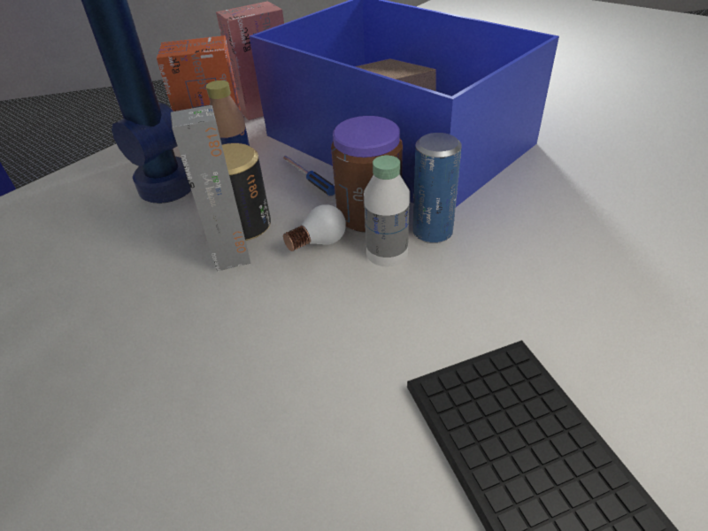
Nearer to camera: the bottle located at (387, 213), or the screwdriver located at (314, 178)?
The bottle
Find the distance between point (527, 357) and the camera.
50.5 centimetres
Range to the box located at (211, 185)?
56.9 centimetres
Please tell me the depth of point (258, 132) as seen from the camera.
92.2 centimetres
